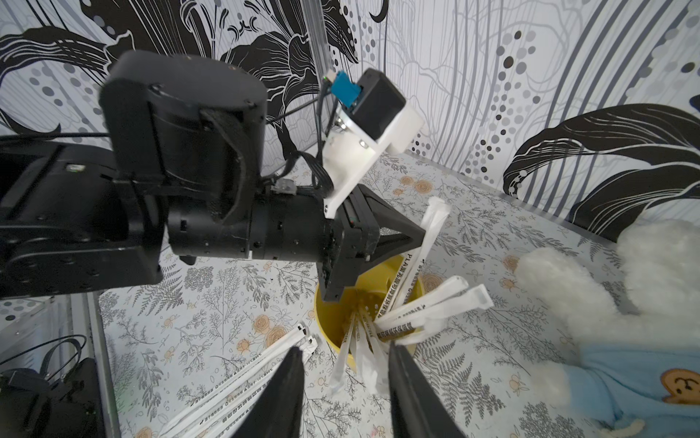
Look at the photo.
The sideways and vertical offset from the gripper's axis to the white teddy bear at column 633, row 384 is 282 millimetres to the right and 156 millimetres down.
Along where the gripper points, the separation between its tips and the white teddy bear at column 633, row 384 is 88 millimetres.
